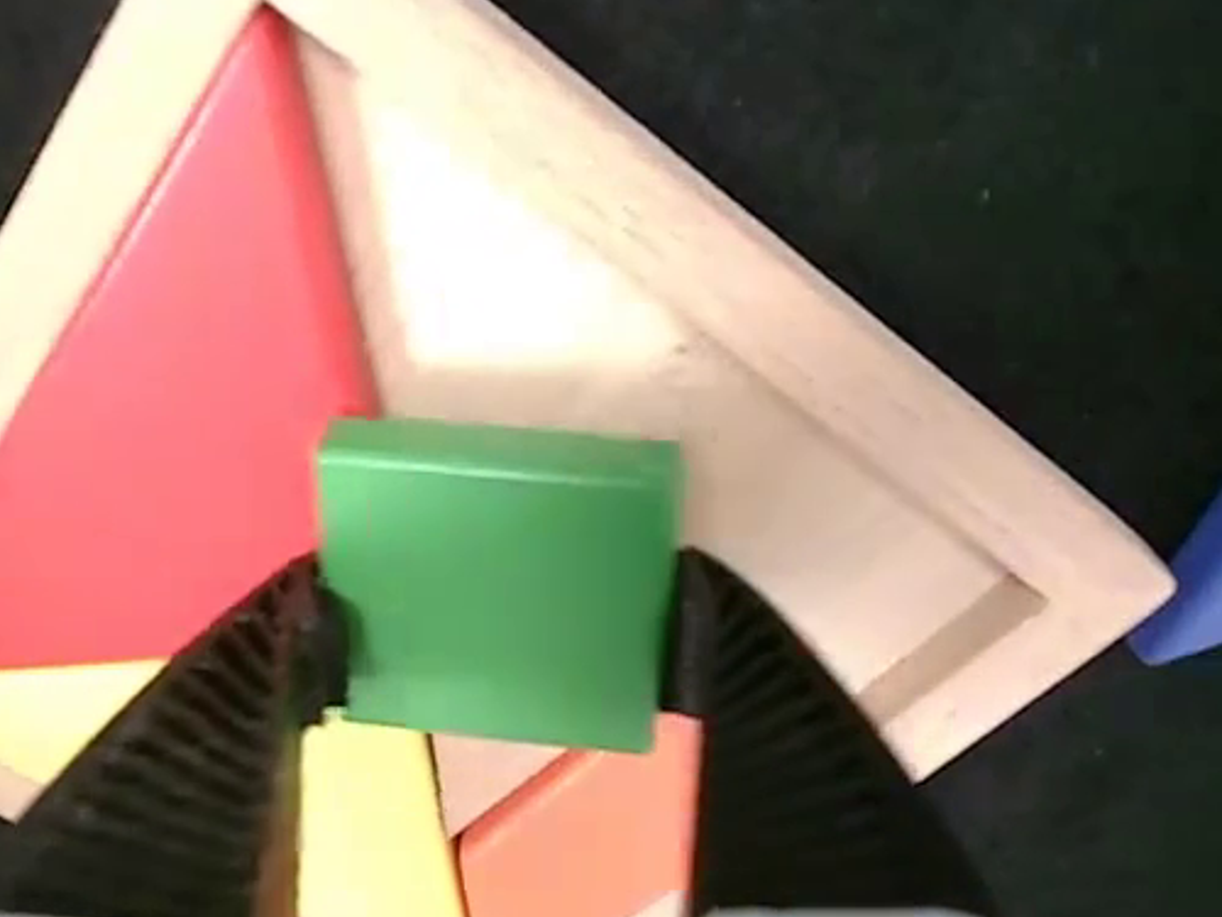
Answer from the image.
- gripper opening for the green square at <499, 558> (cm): 3.8
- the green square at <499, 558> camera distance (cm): 11.9
